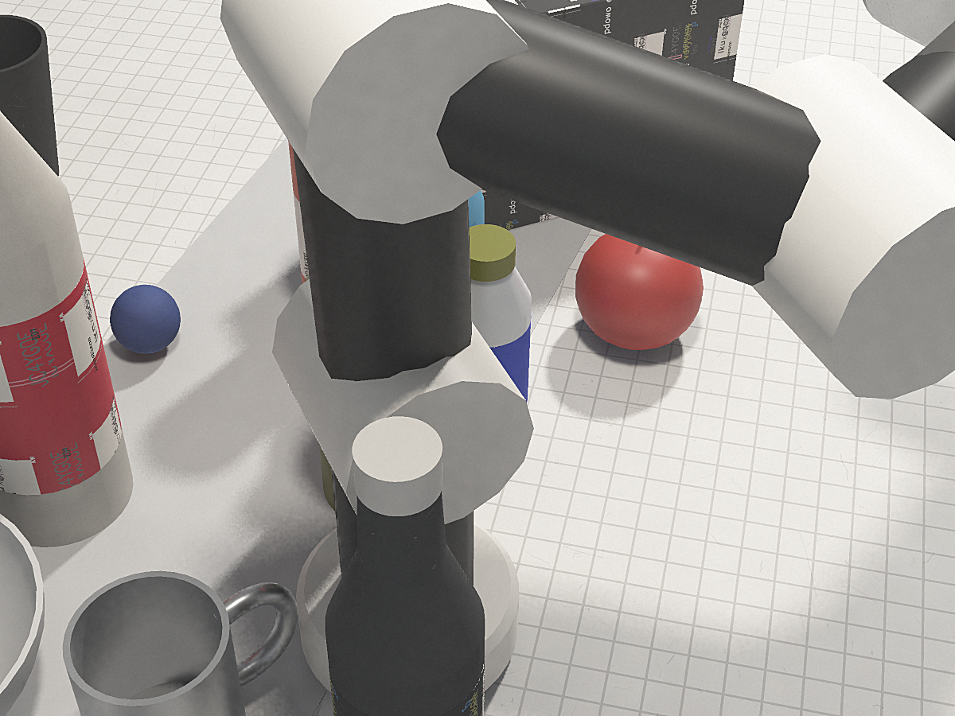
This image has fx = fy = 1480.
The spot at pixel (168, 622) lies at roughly 0.663 m from the camera.
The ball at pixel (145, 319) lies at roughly 0.836 m from the camera.
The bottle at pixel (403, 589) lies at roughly 0.518 m from the camera.
